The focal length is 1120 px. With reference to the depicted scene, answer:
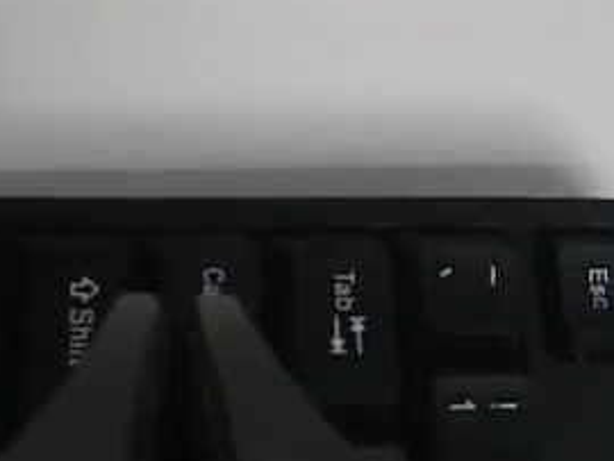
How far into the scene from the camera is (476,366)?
16.8 cm

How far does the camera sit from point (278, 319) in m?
0.16

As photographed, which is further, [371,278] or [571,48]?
[571,48]

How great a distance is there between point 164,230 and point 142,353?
0.213 ft

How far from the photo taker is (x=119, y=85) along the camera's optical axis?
18.7cm

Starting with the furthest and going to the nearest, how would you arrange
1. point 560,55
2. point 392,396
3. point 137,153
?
point 560,55
point 137,153
point 392,396

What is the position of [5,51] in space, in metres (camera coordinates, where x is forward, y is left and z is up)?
(0.184, 0.051, 0.030)

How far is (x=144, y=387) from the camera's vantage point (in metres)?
0.10

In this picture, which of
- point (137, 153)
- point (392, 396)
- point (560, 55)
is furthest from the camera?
point (560, 55)

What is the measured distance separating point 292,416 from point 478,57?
12.7cm

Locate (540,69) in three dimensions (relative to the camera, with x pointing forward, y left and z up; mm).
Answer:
(206, -41, 29)

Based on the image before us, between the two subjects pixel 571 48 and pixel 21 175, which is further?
pixel 571 48

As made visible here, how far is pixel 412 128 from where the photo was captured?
0.20m

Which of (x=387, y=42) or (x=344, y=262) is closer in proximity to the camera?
(x=344, y=262)

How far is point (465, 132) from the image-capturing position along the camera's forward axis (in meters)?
0.20

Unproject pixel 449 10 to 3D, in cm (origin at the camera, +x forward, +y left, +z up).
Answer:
(20.5, -2.6, 4.0)

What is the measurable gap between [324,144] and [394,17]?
28 millimetres

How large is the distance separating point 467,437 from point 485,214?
0.111 ft

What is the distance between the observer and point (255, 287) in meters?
0.16

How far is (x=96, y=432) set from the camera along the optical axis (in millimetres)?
87

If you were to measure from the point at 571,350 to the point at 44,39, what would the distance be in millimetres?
97

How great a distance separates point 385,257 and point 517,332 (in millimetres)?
21

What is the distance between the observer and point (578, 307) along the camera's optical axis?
172 mm
